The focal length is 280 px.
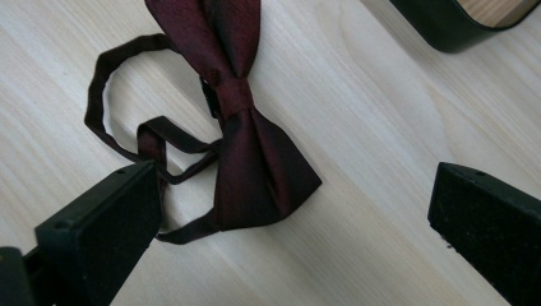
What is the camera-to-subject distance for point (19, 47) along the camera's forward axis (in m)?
0.152

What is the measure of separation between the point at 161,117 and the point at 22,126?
77 millimetres

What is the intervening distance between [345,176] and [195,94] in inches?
3.71

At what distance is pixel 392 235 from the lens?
0.153 meters

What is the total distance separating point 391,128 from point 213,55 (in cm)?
10.3

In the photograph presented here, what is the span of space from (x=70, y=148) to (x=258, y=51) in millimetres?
116

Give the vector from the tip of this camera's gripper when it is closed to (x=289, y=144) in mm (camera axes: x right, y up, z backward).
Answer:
(1, 11, -28)

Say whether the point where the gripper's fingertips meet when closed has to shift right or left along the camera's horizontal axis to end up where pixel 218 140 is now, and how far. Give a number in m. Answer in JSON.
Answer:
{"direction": "left", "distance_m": 0.036}

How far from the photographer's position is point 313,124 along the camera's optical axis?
0.155 m

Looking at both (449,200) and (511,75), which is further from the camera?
(511,75)

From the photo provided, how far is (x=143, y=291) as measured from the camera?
14.8 cm

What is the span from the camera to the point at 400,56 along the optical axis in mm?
157

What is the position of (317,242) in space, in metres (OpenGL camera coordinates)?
(0.026, -0.050, -0.152)

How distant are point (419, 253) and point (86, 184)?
0.187 meters

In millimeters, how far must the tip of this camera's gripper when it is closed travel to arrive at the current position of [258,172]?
20

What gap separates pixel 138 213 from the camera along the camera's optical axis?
0.077m

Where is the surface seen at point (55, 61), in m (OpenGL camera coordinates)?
(-0.119, 0.050, -0.152)

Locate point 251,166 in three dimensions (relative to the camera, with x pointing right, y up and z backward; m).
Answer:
(-0.008, -0.006, -0.124)

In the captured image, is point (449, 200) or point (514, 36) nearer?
point (449, 200)

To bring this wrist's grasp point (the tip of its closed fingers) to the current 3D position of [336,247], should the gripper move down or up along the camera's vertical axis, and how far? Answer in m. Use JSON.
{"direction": "down", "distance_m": 0.046}

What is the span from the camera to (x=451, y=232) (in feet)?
0.276

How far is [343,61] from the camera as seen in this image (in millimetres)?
156

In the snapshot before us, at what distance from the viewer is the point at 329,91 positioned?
15.6cm
